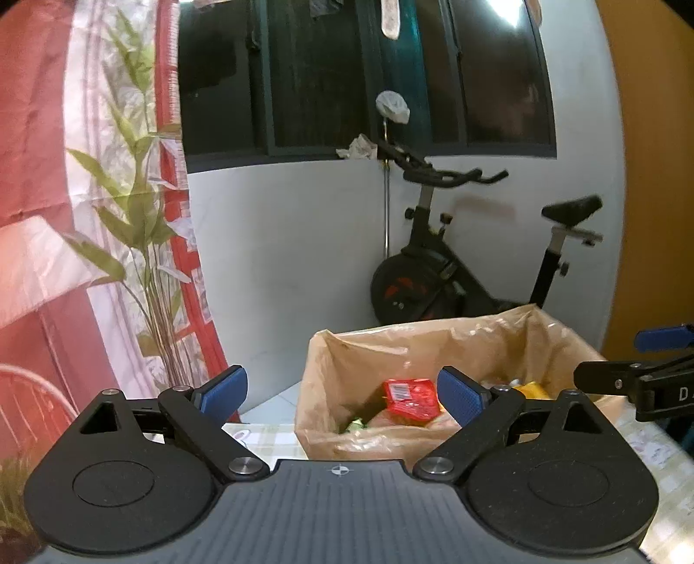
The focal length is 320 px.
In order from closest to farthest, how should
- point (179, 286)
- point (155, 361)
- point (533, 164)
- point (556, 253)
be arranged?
point (155, 361), point (179, 286), point (556, 253), point (533, 164)

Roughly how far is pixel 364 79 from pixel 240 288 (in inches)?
54.76

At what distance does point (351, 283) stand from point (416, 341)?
1209 millimetres

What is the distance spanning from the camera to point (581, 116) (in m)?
0.875

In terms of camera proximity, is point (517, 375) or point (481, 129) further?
point (481, 129)

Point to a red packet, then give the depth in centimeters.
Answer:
(408, 395), 38.1 centimeters

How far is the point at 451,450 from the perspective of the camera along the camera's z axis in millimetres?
65

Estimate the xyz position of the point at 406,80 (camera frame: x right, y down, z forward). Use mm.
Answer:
(385, -1238, 1568)

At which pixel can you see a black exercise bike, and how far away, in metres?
[456,268], 1.264 metres

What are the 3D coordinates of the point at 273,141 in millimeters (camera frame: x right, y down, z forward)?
(-289, -655, 1272)

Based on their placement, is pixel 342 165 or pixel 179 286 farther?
pixel 342 165

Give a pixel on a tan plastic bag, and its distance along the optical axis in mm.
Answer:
(434, 343), 382 mm

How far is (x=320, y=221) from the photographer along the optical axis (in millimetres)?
1397

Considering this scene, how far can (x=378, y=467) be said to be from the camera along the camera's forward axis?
0.198 ft

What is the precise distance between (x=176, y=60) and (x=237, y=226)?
0.634 metres

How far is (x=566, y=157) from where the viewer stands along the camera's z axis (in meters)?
0.992

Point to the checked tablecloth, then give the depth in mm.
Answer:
[260, 434], 512 mm

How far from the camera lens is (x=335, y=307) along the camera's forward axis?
60.50 inches

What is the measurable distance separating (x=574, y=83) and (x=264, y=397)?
6.160 feet

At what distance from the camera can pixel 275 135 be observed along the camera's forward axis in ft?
4.230

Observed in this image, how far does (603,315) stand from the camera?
101.1 cm
